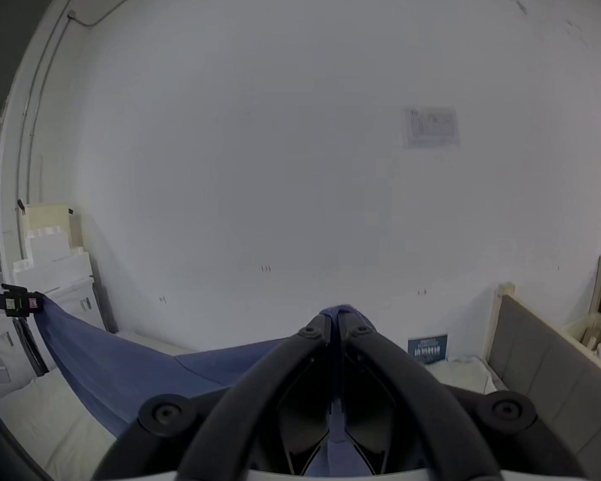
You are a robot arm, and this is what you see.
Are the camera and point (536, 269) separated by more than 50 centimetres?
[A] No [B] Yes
[B]
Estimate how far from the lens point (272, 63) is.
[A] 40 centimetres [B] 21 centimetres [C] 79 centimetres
[C]
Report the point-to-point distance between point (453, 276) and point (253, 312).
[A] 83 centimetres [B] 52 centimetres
[A]
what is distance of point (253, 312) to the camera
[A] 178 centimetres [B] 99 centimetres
[B]
